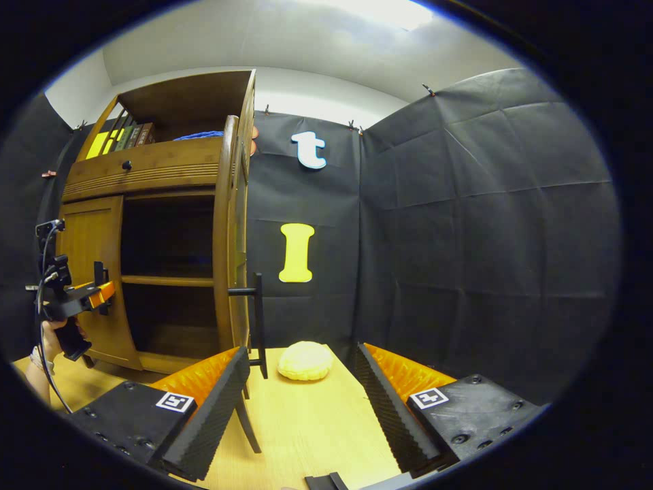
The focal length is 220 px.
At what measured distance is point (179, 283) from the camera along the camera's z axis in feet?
1.21

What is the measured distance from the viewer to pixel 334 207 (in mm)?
1134

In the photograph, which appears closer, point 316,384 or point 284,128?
point 316,384

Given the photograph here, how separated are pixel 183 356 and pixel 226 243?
1.843ft

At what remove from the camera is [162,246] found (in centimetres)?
61.1

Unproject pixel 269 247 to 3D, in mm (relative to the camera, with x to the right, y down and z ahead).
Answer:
(-265, 12, 993)

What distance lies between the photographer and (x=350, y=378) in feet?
1.80

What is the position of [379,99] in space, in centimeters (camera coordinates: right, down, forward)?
(59.3, -166.1, 169.3)

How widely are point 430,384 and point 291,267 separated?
0.98 meters

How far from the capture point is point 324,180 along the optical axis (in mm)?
1124

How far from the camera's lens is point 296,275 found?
3.430 feet

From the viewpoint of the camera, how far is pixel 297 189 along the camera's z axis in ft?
3.48

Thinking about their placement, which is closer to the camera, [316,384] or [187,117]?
[316,384]

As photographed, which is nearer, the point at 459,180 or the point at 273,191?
the point at 459,180

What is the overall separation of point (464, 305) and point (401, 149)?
2.650ft

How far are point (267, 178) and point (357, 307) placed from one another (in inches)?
35.57

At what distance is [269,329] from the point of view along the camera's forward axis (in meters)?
0.99
